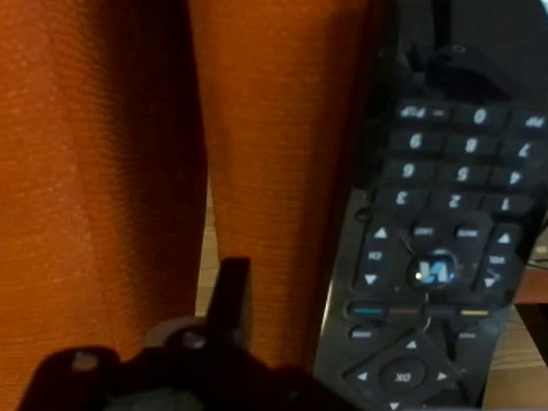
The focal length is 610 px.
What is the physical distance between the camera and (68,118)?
0.169 meters

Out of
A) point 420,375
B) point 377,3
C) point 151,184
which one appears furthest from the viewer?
point 151,184

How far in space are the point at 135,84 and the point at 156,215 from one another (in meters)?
0.049

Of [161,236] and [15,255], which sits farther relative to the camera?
[161,236]

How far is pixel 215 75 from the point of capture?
6.40 inches

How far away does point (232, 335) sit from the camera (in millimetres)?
124

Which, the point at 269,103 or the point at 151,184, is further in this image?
the point at 151,184

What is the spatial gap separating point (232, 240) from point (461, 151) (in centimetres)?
7.8

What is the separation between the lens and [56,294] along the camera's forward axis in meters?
0.187

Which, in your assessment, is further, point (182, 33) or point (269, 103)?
point (182, 33)

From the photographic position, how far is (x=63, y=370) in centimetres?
10.7

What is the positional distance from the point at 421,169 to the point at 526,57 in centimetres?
3.4

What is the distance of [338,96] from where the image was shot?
0.161 meters

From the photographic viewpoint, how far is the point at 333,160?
169 mm

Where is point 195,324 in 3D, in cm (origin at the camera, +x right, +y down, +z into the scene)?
(-1.5, 2.3, 12.1)

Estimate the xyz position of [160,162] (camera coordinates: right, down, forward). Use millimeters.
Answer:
(-41, -15, 220)

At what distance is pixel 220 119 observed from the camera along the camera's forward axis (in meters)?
0.169

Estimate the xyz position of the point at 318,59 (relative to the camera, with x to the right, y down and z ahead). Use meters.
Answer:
(0.011, -0.038, 0.156)

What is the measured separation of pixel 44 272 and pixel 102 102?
0.053 metres

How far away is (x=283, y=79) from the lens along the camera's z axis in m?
0.159

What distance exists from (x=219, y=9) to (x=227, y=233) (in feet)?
0.222

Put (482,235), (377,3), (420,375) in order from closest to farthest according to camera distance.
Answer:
(377,3) < (482,235) < (420,375)
